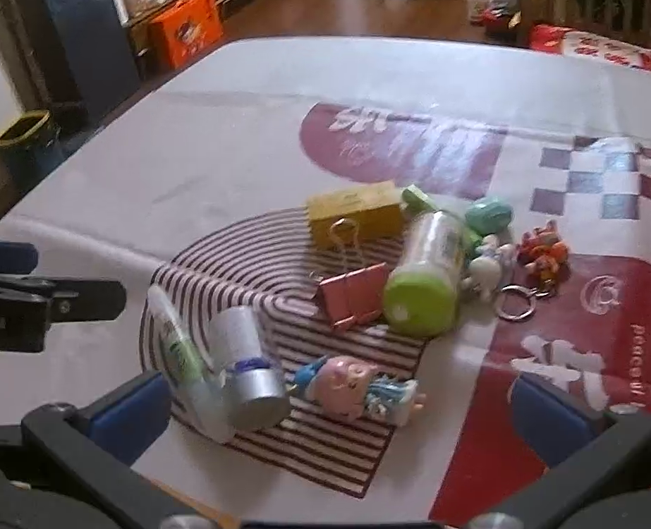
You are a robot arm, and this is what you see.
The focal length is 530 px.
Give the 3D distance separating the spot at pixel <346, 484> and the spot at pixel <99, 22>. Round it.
Approx. 2.5 metres.
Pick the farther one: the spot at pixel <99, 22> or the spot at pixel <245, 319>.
The spot at pixel <99, 22>.
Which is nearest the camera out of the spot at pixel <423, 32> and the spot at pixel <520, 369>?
The spot at pixel <520, 369>.
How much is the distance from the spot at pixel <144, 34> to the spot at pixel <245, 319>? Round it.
Approx. 2.6 metres.
